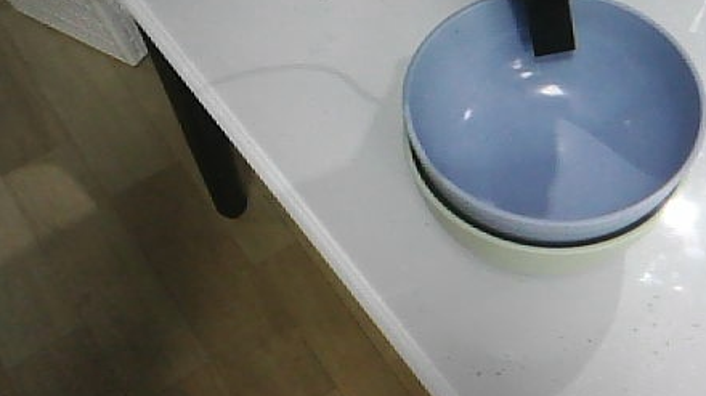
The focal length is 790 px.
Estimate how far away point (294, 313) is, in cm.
123.6
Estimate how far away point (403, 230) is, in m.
0.411
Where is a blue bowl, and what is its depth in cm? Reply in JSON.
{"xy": [554, 149], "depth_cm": 40.1}
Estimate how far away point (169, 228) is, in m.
1.302
